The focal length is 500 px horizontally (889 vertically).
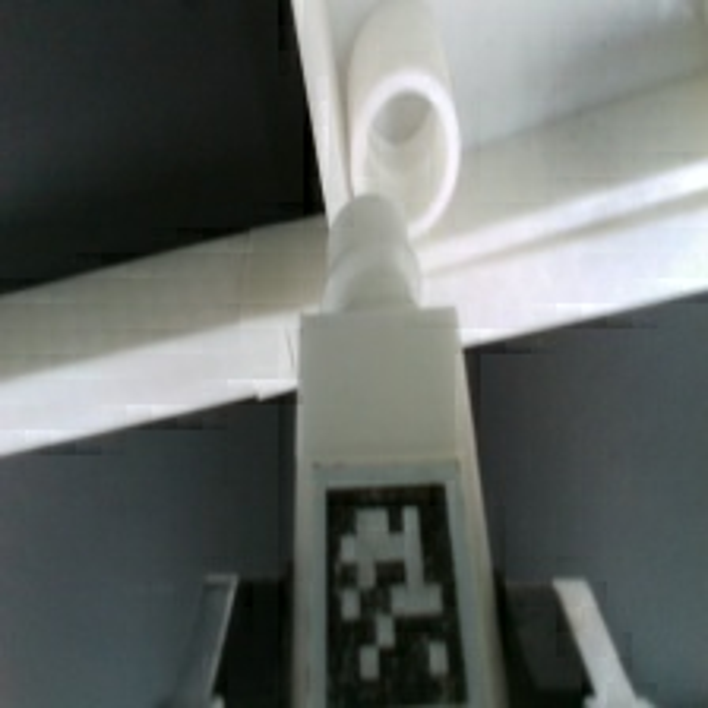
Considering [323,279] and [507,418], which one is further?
[507,418]

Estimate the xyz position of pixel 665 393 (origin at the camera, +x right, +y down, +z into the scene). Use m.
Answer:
(0.144, 0.012, 0.235)

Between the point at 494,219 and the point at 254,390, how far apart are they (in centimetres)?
8.9

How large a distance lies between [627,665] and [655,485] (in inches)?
4.61

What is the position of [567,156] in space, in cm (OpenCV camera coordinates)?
(6.9, -3.6, 16.6)

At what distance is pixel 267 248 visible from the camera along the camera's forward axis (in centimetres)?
18.5

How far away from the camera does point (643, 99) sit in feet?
0.561

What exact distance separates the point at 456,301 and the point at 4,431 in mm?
164

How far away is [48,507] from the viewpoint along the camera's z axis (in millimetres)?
253

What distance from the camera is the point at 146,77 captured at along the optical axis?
166 millimetres

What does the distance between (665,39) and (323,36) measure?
4.48 inches

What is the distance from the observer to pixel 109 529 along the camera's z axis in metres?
0.262

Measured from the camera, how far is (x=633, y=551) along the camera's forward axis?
0.288 metres

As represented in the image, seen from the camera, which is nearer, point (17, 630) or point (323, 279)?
point (323, 279)

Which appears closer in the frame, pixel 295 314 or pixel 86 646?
pixel 295 314

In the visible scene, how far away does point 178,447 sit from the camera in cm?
23.8

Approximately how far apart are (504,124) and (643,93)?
0.047 meters

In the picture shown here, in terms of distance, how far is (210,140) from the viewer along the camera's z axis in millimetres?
176

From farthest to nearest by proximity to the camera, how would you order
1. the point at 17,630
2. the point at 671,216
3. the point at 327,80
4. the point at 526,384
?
the point at 17,630 > the point at 526,384 > the point at 671,216 > the point at 327,80

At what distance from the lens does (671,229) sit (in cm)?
16.1

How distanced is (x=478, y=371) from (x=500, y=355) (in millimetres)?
10

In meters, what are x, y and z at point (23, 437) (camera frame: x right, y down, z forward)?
(-0.123, 0.018, 0.183)

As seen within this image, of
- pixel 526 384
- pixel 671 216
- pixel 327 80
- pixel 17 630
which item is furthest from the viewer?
pixel 17 630
